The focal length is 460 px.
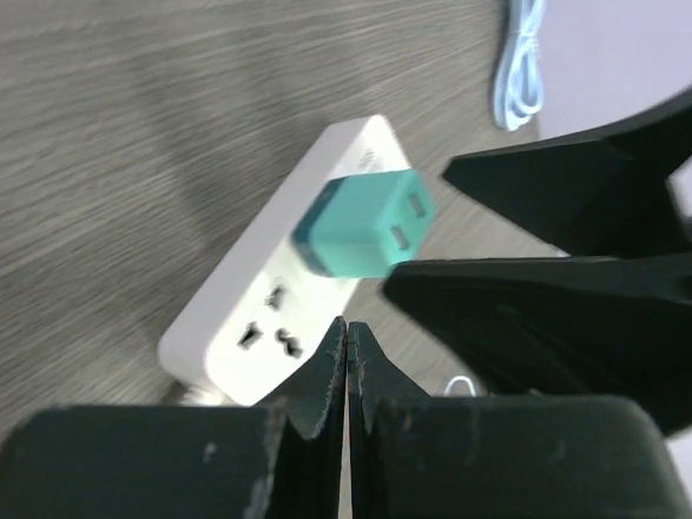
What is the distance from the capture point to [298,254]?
193 millimetres

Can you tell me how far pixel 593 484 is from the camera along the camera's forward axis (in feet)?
0.098

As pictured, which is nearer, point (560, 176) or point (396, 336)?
point (560, 176)

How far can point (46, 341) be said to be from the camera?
0.150 metres

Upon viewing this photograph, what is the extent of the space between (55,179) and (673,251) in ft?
0.691

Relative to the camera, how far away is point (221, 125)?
20.2 cm

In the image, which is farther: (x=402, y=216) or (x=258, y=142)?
(x=258, y=142)

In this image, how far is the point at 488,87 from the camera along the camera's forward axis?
42.8 centimetres

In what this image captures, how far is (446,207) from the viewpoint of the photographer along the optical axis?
14.15 inches

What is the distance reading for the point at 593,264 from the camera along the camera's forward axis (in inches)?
4.50

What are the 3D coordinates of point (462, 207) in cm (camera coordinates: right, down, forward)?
(9.7, -4.3, 38.2)

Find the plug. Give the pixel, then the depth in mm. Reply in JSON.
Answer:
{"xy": [364, 225], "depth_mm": 168}

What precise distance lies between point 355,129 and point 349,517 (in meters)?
0.196

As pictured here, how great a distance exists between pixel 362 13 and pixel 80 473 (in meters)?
0.300

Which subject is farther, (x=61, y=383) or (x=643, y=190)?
(x=643, y=190)

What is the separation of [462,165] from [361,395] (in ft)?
0.478

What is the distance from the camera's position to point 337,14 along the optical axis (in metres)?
0.262

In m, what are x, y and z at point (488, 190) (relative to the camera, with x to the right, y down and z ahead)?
(0.063, -0.031, 0.204)
